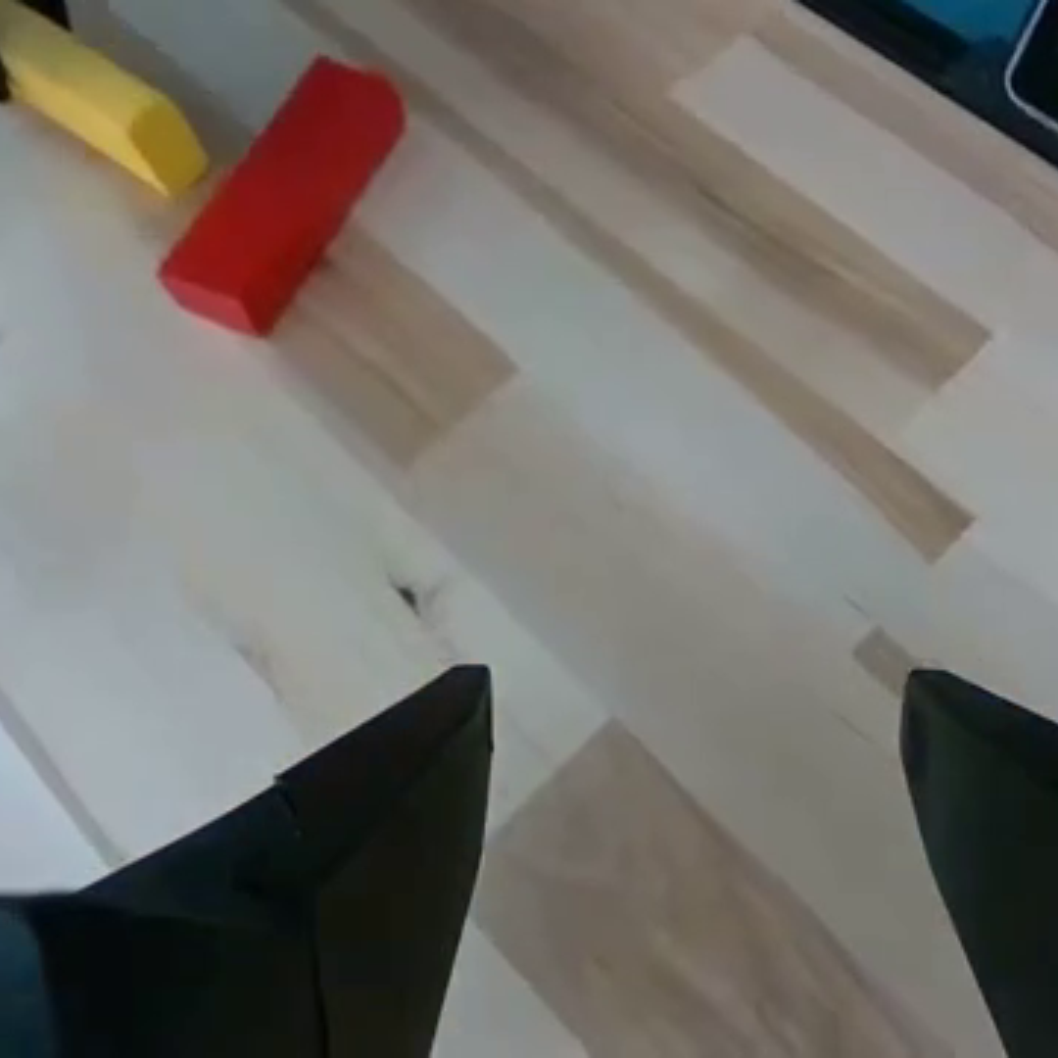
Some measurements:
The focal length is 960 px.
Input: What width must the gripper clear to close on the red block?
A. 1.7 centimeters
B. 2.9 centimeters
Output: B.
